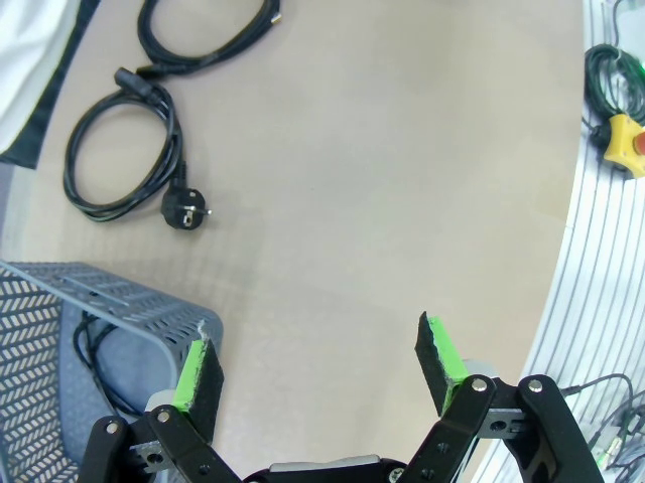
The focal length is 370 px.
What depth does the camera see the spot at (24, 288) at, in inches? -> 11.0
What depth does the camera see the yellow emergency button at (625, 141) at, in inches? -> 15.1
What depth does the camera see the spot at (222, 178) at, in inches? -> 13.1
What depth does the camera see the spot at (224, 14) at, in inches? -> 12.9
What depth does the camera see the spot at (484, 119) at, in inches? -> 12.5
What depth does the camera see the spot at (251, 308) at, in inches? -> 13.2
